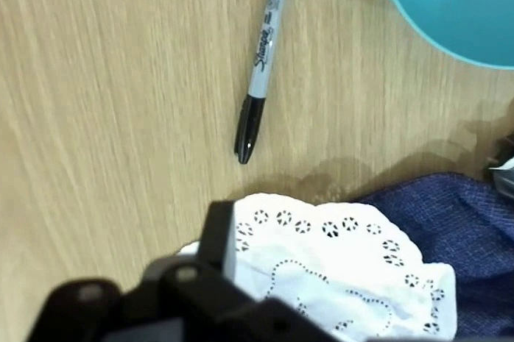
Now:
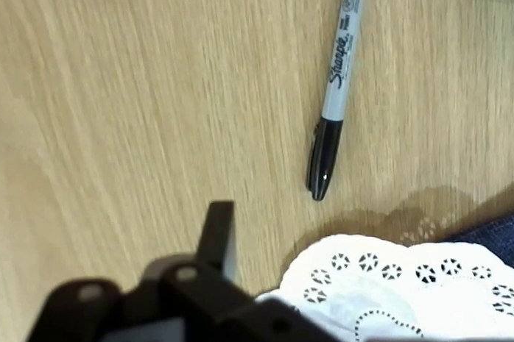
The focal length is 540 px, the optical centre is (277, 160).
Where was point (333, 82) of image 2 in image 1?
[258, 65]
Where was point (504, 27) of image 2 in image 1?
[397, 30]
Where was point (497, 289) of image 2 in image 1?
[386, 243]
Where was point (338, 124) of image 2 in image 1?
[261, 101]
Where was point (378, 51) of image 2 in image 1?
[296, 42]
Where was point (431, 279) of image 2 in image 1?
[334, 233]
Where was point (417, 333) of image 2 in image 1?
[324, 280]
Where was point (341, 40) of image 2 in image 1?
[264, 32]
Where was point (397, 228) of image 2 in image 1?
[309, 190]
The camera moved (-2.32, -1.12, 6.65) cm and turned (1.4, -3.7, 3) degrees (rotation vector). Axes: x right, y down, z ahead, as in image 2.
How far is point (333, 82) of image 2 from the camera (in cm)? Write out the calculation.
Same point in image 1: (258, 65)
Lens distortion: small
Corrected for the turn = (258, 65) rotated by (-1.4, 3.7, -3) degrees = (288, 79)
Shift in x = 288 - 333 = -45 px
Pixels from centre = 288 - 277 = 11 px
Depth = (focal length * move right - pixels from centre * move ahead) / shift = (540 * (-2.32) - 11 * 6.65) / (-45) = (-1252.8 - 73.15) / (-45) = -1325.95 / (-45) = 29.5 cm
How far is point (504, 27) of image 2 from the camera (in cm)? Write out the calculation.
Same point in image 1: (397, 30)
Lens distortion: small
Corrected for the turn = (397, 30) rotated by (-1.4, 3.7, -3) degrees = (427, 35)
Shift in x = 427 - 504 = -77 px
Pixels from centre = 427 - 277 = 150 px
Depth = (focal length * move right - pixels from centre * move ahead) / shift = (540 * (-2.32) - 150 * 6.65) / (-77) = (-1252.8 - 997.5) / (-77) = -2250.3 / (-77) = 29.2 cm
